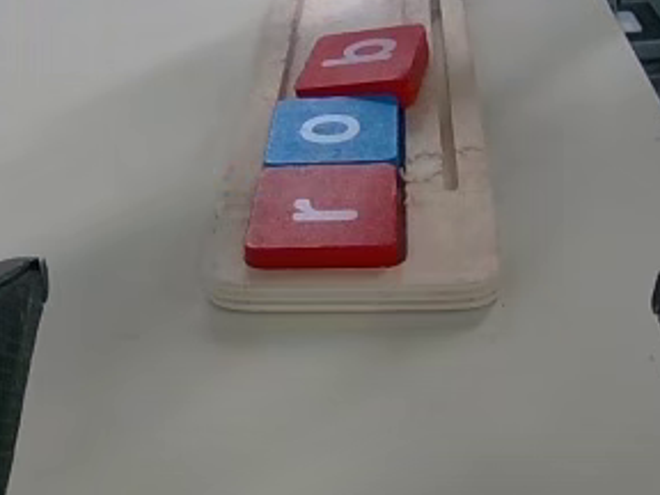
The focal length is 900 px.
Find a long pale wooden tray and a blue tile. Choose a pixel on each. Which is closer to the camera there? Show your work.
Long pale wooden tray: pixel (452, 269), depth ~ 17.8 cm
Blue tile: pixel (335, 129), depth ~ 21.7 cm
Depths: 17.8 < 21.7
Answer: long pale wooden tray
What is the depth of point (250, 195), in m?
0.204
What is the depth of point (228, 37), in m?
0.289
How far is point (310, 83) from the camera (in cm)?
23.6
